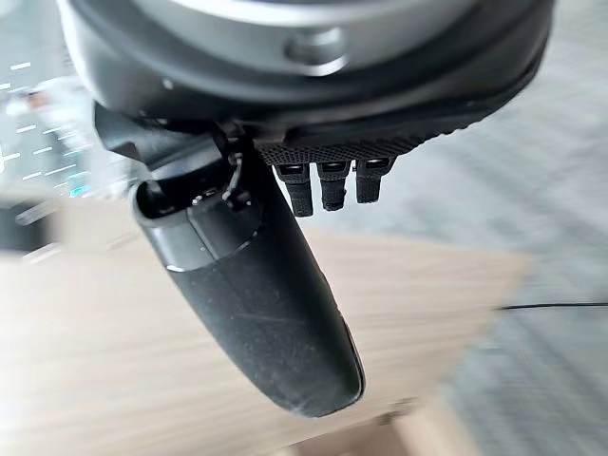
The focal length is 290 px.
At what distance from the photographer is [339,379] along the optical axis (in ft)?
0.266

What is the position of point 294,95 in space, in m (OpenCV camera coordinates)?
(-0.001, -0.024, 0.049)

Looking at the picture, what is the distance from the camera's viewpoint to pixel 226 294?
6.3cm

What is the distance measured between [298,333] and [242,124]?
0.049 m

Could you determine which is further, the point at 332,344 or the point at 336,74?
the point at 332,344

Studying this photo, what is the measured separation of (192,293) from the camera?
0.209 ft

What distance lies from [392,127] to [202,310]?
5.8 centimetres

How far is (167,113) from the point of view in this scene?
0.172ft

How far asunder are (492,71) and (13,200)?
22.9cm

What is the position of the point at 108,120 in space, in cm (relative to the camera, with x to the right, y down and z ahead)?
(-3.7, -2.2, 5.5)

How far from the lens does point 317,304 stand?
7.2 cm

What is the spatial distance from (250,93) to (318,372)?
68 mm

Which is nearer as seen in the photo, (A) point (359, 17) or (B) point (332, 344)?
(A) point (359, 17)

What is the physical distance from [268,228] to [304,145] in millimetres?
22

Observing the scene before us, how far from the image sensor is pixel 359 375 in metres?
0.088

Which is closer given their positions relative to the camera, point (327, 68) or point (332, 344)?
point (327, 68)

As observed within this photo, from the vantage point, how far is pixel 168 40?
42 mm

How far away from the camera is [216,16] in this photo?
40mm

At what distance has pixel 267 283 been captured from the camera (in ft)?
0.209

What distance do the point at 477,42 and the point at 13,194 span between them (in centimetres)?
22.8

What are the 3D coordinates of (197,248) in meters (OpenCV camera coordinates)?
(-0.021, 0.002, 0.058)
